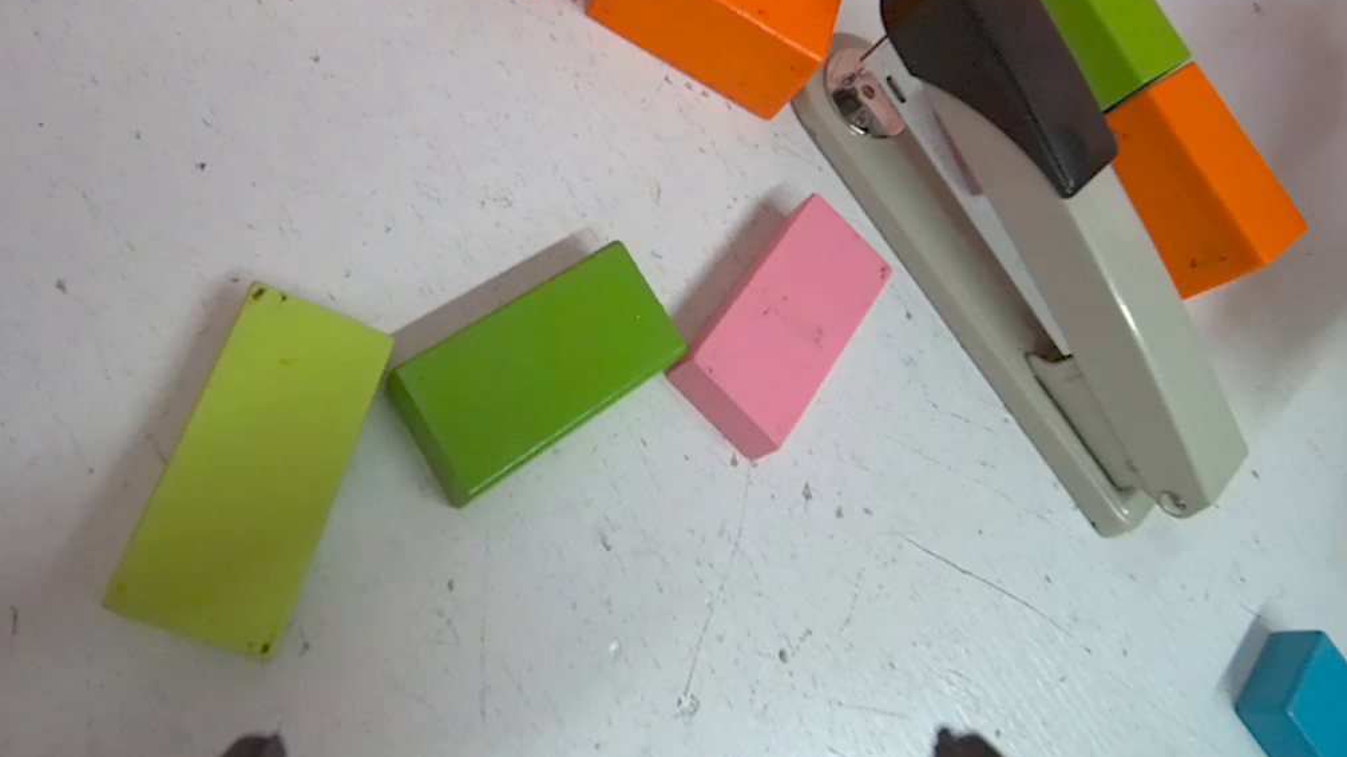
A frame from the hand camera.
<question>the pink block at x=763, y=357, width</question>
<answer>28 mm</answer>
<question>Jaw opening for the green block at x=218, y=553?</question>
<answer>29 mm</answer>
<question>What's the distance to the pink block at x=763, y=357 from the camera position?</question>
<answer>208 mm</answer>
